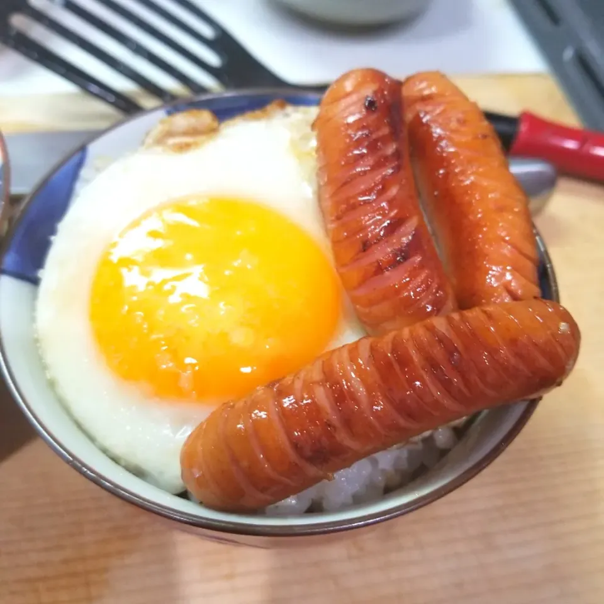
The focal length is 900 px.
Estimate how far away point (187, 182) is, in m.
0.207
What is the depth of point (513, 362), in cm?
15.2
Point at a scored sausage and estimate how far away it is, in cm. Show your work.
Pixel: (375, 400)
Opposite edges: (184, 475), (574, 321)
Apparent span = √((574 − 184)² + (475 − 321)²) = 419 px
Real span ≈ 7.2 cm
Distance from the camera = focal length × real span ÷ apparent span = 900 × 7.2 ÷ 419 = 15.5 cm
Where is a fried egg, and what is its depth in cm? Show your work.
Pixel: (189, 282)
Opposite edges: (92, 436), (299, 109)
Apparent span = √((299 − 92)² + (436 − 109)²) = 387 px
Real span ≈ 8.2 cm
Distance from the camera = focal length × real span ÷ apparent span = 900 × 8.2 ÷ 387 = 19.1 cm
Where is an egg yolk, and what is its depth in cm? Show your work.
Pixel: (212, 300)
Opposite edges: (90, 311), (339, 287)
Apparent span = √((339 − 90)² + (311 − 287)²) = 250 px
Real span ≈ 5.2 cm
Distance from the camera = focal length × real span ÷ apparent span = 900 × 5.2 ÷ 250 = 18.7 cm
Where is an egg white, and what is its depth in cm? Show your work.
Pixel: (104, 214)
Opposite edges: (76, 419), (287, 107)
Apparent span = √((287 − 76)² + (419 − 107)²) = 377 px
Real span ≈ 8.3 cm
Distance from the camera = focal length × real span ÷ apparent span = 900 × 8.3 ÷ 377 = 19.8 cm
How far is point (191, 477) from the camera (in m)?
0.164
